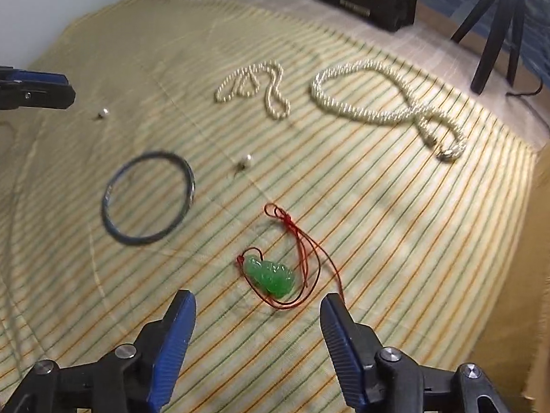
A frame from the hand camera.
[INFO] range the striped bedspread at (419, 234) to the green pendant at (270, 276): 0.10 m
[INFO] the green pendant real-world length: 0.03 m
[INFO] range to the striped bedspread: 0.16 m
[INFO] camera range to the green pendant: 0.16 m
